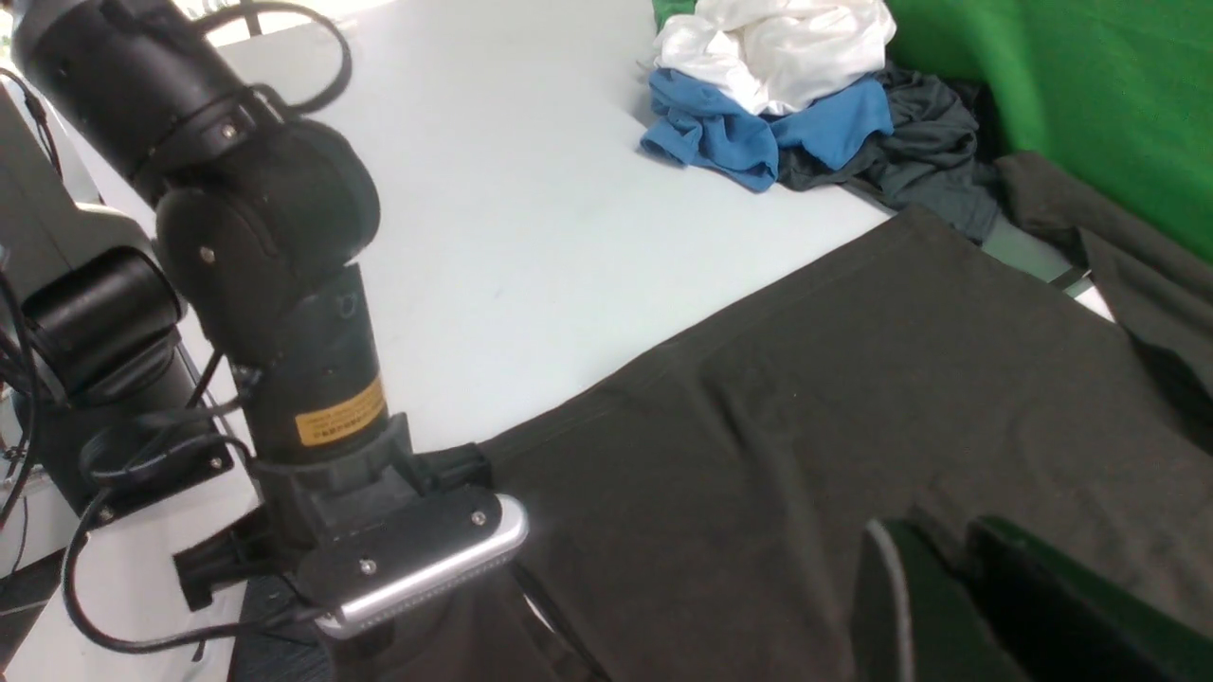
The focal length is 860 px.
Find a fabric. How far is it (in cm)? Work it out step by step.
Position in the image: (781, 50)
Edges: (657, 57), (884, 57)
Size in pixels = 884 − 657 = 227 px
Physical size ≈ 22.0 cm
Distance from the camera = focal length × physical size / size in pixels = 860 × 22.0 / 227 = 83.3 cm
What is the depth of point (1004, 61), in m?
0.78
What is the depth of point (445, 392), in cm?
62.5
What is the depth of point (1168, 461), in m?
0.59
